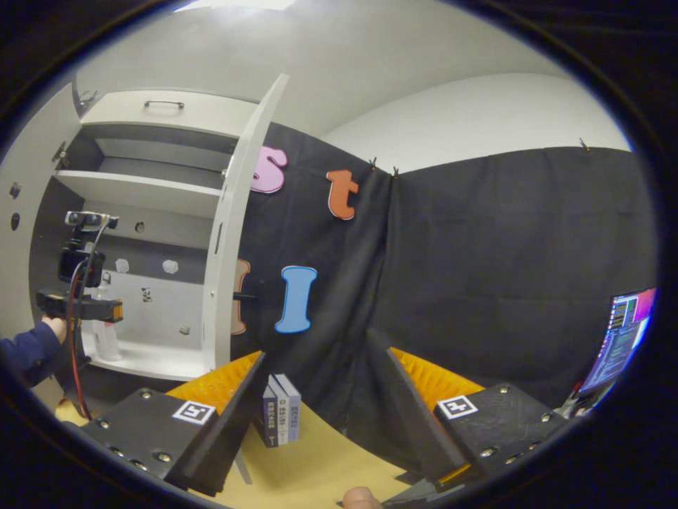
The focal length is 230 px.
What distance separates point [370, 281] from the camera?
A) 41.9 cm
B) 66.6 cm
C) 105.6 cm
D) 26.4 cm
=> C
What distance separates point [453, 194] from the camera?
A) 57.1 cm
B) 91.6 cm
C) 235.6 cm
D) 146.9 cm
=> B
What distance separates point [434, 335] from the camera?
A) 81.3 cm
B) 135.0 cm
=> A
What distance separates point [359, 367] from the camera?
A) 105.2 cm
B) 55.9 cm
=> A
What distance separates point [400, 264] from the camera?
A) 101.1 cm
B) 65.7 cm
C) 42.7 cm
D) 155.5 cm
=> A
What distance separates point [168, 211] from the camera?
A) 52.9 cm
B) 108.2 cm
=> A
